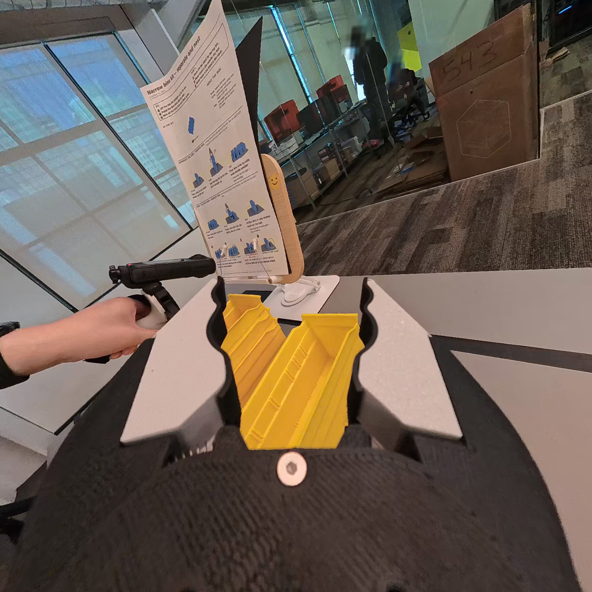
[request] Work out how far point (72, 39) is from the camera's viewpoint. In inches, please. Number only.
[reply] 96.9
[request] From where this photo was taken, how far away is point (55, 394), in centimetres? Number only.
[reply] 234.2
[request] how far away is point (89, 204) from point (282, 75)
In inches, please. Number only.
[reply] 154.9
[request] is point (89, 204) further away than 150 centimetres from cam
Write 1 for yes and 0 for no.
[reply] 1
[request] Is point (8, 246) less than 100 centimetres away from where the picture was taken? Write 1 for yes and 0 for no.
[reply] 0
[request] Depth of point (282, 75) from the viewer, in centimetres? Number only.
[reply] 437.5
